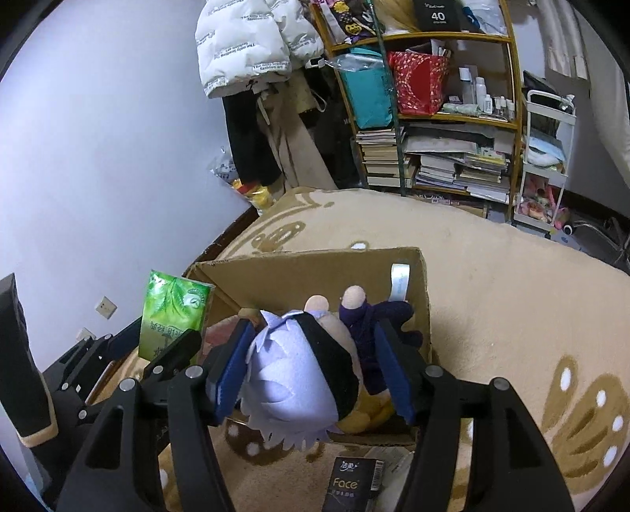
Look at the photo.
- Looking at this photo, what's the depth of the beige patterned blanket at <492, 276>?
1: 256 millimetres 2: 60 millimetres 3: 29 millimetres 4: 124 millimetres
- 1
- Say which is more distant from the camera: the plush doll at <299, 386> or the point at <492, 140>.
1: the plush doll at <299, 386> 2: the point at <492, 140>
- 2
- What distance is the point at <130, 262> from the camera at?
1: 889 millimetres 2: 602 millimetres 3: 1315 millimetres 4: 1943 millimetres
- 1
- Ranking the point at <393, 334> and the point at <434, 168> by distance from the camera, which comes out farther?
1: the point at <393, 334> 2: the point at <434, 168>
- 2
- For this photo, is the point at <379, 71> or the point at <449, 162> closer to the camera?
1: the point at <449, 162> 2: the point at <379, 71>
- 2
- From this vantage point, how far off is the point at <357, 106>?
1: 776 millimetres 2: 357 millimetres 3: 1687 millimetres 4: 164 millimetres
- 1
- Let me check the distance from the plush doll at <299, 386> to the point at <130, 262>.
1: 1160 millimetres 2: 1827 millimetres
- 1
